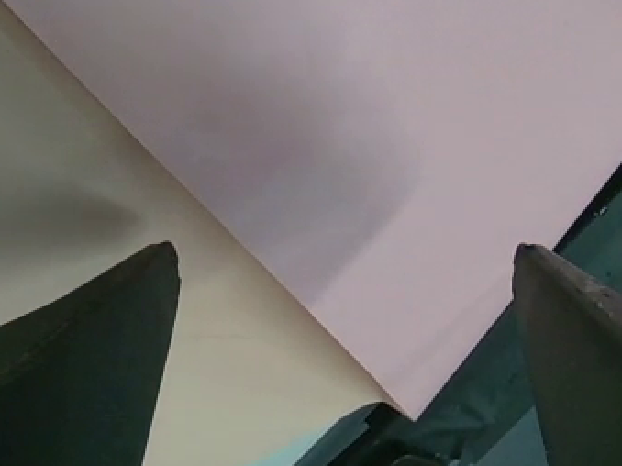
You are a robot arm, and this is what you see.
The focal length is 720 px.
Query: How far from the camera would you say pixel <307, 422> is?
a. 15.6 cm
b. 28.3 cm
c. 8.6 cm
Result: b
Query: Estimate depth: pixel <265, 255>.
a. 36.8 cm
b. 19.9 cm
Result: b
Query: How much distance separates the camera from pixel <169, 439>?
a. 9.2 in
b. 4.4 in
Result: a
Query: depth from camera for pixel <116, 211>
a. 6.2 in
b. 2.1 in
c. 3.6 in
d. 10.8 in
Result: a
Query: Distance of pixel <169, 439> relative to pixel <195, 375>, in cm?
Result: 2.9 cm
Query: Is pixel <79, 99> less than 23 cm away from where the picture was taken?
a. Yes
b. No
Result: a
